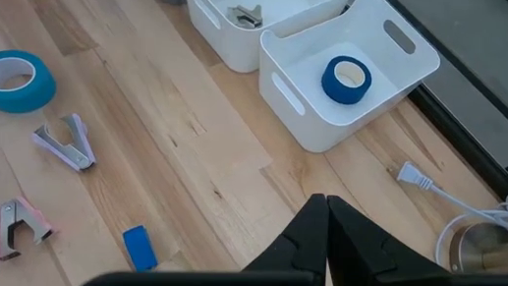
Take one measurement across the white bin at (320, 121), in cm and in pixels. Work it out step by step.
Actual size ≈ 20.7 cm
Opposite edges: (271, 107), (403, 19)
Size in pixels = √((403 - 271)² + (107 - 19)²) = 159 px
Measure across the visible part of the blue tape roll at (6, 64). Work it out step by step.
Actual size ≈ 6.3 cm
Opposite edges: (18, 51), (18, 112)
Size in pixels = 112 - 51 = 61 px
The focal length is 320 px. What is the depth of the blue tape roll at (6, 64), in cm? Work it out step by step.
Distance = focal length × actual size / size in pixels = 320 × 6.3 / 61 = 33.0 cm
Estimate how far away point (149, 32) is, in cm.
40.5
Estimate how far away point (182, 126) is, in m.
0.360
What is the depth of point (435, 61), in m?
0.389
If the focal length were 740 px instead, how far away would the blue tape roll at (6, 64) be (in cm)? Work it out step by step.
Distance = focal length × actual size / size in pixels = 740 × 6.3 / 61 = 76.4 cm
